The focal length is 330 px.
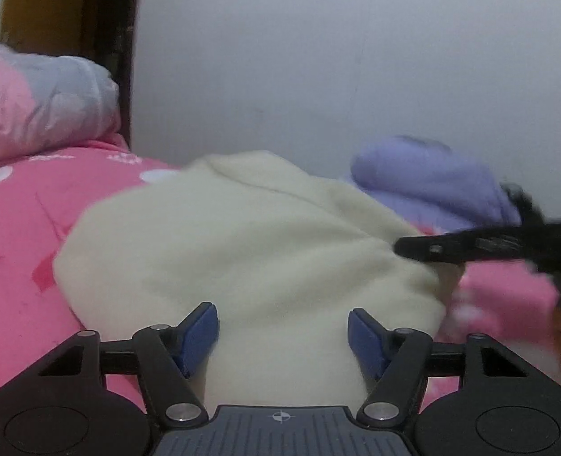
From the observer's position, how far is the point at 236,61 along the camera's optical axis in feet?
3.80

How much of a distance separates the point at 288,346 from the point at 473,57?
3.209ft

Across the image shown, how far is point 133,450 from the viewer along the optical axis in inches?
1.75

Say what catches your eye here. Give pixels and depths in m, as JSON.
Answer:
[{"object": "purple garment", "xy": [429, 183], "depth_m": 0.508}, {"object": "cream garment", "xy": [236, 250], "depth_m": 0.179}]

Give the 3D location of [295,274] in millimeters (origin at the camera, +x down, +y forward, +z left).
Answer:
(23, 167, -8)

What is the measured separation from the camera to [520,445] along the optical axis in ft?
0.13

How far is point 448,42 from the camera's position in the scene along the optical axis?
2.512ft

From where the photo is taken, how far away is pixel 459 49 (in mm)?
756

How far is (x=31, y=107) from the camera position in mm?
500

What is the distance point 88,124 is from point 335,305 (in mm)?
717

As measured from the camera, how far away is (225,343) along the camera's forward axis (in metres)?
0.14

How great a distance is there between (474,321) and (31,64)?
94.4 centimetres

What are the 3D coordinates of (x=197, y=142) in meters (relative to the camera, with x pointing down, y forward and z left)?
(-0.372, 1.378, 0.362)

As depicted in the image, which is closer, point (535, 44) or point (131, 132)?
point (535, 44)

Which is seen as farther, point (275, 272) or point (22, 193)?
point (22, 193)

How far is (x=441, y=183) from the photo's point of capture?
0.50 metres

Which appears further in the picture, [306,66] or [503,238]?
[306,66]

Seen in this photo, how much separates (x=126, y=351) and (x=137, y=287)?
81mm
